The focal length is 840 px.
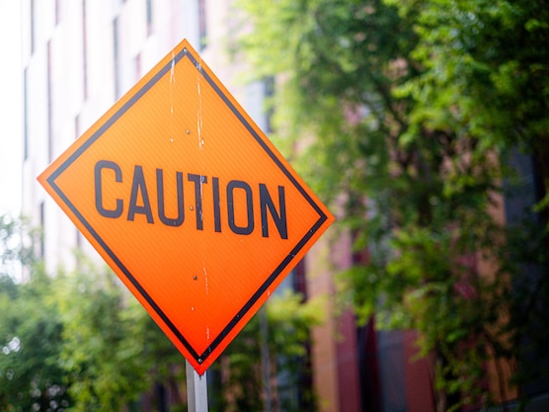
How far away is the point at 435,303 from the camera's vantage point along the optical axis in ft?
38.4

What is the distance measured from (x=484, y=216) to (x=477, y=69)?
4742 mm

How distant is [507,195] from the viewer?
13.3 meters

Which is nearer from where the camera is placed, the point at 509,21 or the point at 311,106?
the point at 509,21

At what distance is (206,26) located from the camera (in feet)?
69.1

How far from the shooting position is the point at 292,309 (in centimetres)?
1643

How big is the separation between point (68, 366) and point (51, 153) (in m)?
10.0

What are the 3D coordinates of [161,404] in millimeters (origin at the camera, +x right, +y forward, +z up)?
(-2534, 18800, -4448)

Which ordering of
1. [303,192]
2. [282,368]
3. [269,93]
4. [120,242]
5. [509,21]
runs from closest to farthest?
[120,242] → [303,192] → [509,21] → [282,368] → [269,93]

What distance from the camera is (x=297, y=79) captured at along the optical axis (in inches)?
523

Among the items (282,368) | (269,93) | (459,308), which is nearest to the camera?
(459,308)

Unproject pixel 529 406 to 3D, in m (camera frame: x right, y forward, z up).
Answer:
(4.21, 13.91, -3.31)

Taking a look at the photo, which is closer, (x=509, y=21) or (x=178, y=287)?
(x=178, y=287)

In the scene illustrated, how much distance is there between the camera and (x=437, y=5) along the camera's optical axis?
880 centimetres

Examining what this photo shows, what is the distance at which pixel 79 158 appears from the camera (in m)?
3.57

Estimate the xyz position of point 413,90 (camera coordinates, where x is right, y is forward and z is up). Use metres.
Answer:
(1.73, 10.53, 1.44)

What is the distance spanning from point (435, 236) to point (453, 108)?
73.9 inches

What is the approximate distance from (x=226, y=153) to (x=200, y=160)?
6.1 inches

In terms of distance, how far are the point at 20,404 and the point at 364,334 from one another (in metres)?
6.96

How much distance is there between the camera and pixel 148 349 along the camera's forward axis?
1550cm

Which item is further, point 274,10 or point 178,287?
point 274,10

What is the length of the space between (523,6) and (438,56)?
175 cm

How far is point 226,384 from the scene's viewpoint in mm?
15897
